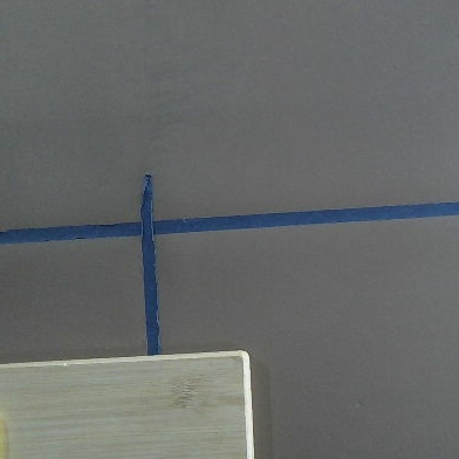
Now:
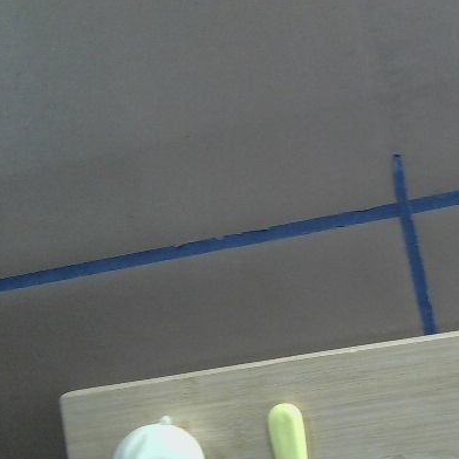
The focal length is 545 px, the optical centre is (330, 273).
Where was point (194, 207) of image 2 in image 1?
out of view
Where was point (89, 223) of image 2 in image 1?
out of view
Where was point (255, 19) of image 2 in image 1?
out of view
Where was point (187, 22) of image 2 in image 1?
out of view
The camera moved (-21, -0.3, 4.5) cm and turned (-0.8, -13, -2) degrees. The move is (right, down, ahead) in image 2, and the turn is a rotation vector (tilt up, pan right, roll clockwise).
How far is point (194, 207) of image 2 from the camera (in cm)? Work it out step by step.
In image 1: out of view, so can't triangulate
Estimated depth ≈ 40.6 cm
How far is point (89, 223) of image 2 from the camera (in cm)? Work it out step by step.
In image 1: out of view, so can't triangulate
Estimated depth ≈ 41.4 cm
